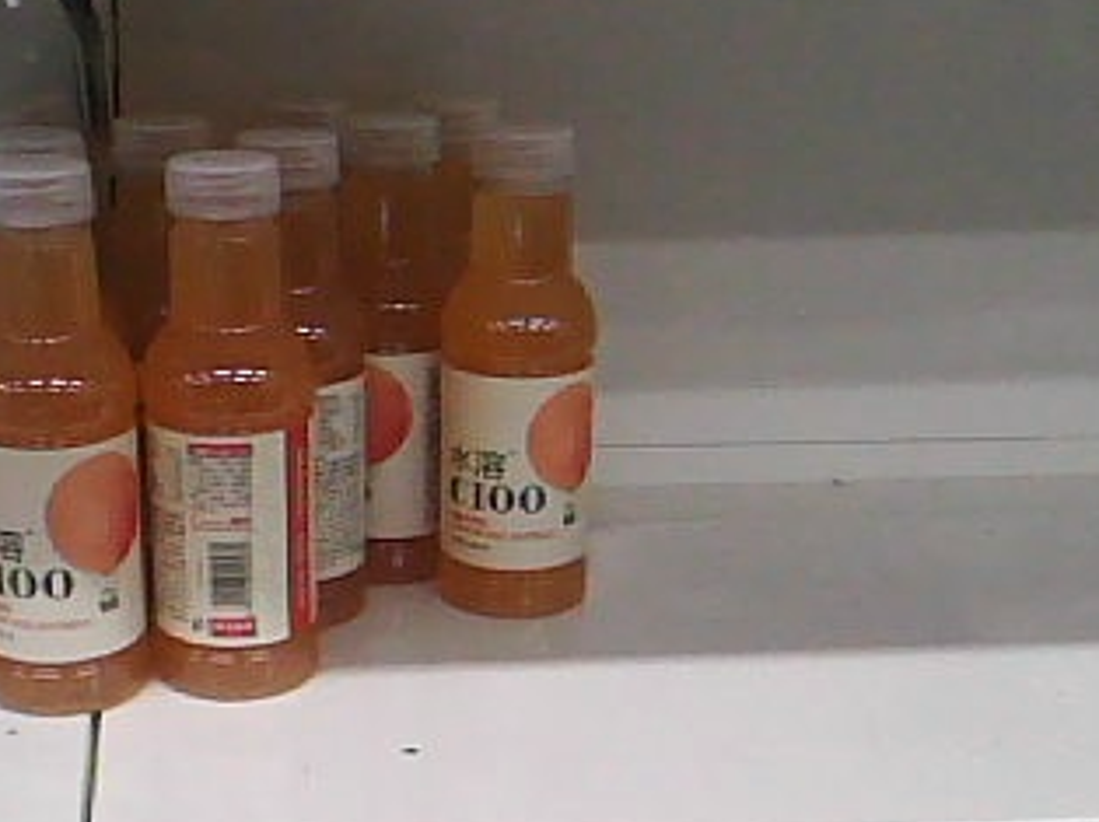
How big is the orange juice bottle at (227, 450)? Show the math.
Physical size: about 19.9 cm
Endpoints: (224, 151), (231, 697)
Apparent size = sqrt((231 - 224)^2 + (697 - 151)^2) = 546 px
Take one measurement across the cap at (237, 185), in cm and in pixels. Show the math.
Physical size: about 3.8 cm
Endpoints: (166, 185), (278, 185)
Apparent size = 278 - 166 = 112 px
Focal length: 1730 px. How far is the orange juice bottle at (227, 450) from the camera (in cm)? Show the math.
Depth = focal length * physical size / apparent size = 1730 * 19.9 / 546 = 63.1 cm
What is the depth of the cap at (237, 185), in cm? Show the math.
Depth = focal length * physical size / apparent size = 1730 * 3.8 / 112 = 58.7 cm
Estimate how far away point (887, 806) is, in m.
0.585
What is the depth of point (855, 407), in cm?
87.9
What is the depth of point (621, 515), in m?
0.838
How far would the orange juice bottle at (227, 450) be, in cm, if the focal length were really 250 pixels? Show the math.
Depth = focal length * physical size / apparent size = 250 * 19.9 / 546 = 9.1 cm
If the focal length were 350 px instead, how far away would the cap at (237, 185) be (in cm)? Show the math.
Depth = focal length * physical size / apparent size = 350 * 3.8 / 112 = 11.9 cm
